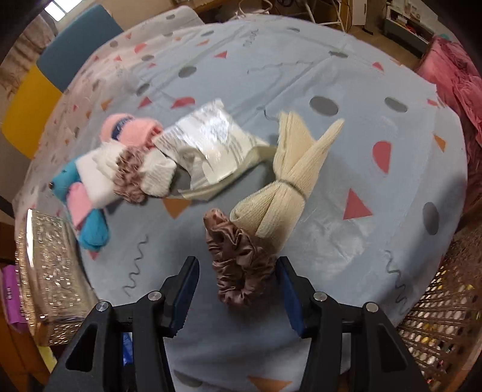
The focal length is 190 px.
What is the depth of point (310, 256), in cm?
11.9
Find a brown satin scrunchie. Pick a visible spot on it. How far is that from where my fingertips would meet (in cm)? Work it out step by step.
Where the fingertips would meet: pixel (238, 261), depth ≈ 12.9 cm
Brown satin scrunchie: pixel (243, 261), depth ≈ 10.4 cm
Ahead = object depth - fingertip depth = 10.4 - 12.9 = -2.5 cm
Right of the fingertips ≈ 0.3 cm
Down from the fingertips ≈ -0.7 cm
Total distance = sqrt(ahead^2 + right^2 + down^2) = sqrt((-2.5)^2 + 0.3^2 + (-0.7)^2) = 2.6 cm
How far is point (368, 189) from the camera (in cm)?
11.9
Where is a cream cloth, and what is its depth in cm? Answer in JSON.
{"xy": [270, 213], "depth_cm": 10.4}
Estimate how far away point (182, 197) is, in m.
0.158
